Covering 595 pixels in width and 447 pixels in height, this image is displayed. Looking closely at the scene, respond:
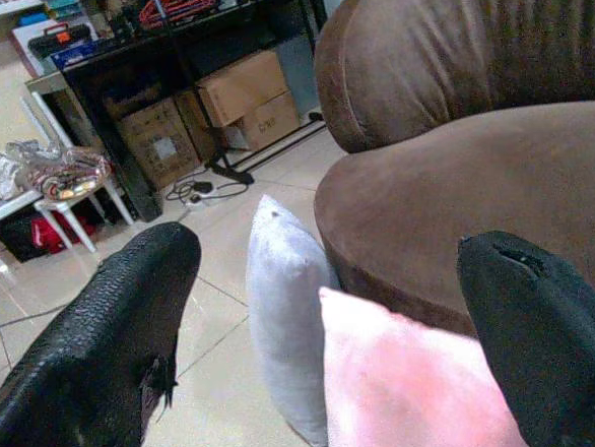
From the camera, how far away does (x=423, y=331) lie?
45.8 centimetres

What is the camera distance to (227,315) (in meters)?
1.137

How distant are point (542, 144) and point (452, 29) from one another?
1.029 ft

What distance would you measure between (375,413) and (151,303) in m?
0.445

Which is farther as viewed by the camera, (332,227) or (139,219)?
(139,219)

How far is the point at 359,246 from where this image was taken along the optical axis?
56.9 cm

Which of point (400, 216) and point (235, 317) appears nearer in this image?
point (400, 216)

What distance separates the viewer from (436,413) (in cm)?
40.1

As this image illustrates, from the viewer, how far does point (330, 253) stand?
0.649 m

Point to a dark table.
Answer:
(171, 44)

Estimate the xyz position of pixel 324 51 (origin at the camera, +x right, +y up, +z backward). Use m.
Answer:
(0.049, 0.318, -0.757)

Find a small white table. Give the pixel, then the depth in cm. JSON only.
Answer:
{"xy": [59, 204], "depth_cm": 163.6}

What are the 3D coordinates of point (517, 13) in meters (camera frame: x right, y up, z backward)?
(0.382, 0.365, -0.711)

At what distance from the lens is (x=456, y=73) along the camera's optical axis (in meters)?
0.773

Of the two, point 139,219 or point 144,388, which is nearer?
point 144,388

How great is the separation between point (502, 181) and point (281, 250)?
1.002 ft

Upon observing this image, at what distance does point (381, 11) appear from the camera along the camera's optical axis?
0.738 m

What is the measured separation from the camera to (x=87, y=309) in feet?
0.207

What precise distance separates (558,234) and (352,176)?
341 mm
